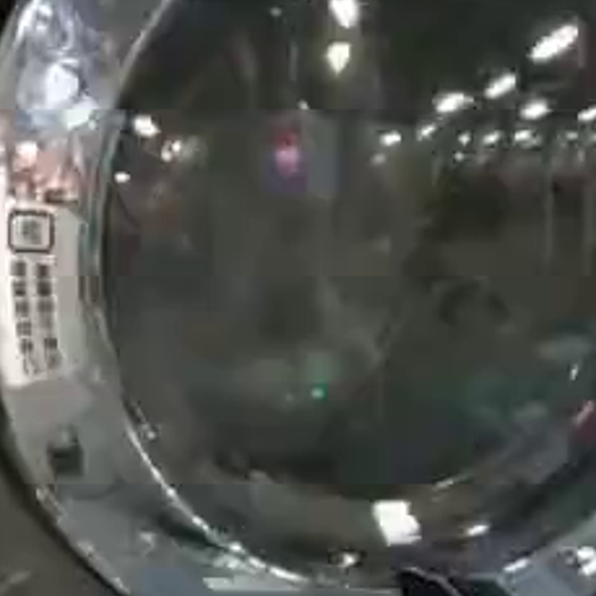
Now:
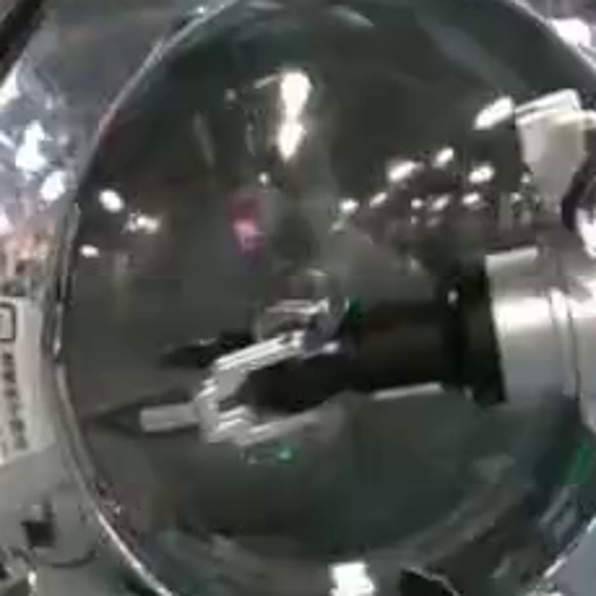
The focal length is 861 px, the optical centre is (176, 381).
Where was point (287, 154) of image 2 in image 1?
[333, 77]
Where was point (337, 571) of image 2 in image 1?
[379, 508]
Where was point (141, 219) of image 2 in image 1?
[179, 144]
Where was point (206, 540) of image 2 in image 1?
[244, 467]
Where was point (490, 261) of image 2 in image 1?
moved
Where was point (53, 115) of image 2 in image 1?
[101, 13]
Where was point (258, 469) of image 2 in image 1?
[297, 403]
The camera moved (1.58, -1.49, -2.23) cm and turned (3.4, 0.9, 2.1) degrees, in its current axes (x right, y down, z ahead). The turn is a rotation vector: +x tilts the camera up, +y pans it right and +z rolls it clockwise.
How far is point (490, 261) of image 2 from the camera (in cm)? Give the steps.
Match in image 1: it moved, so can't triangulate
Depth by eye ≈ 38.2 cm
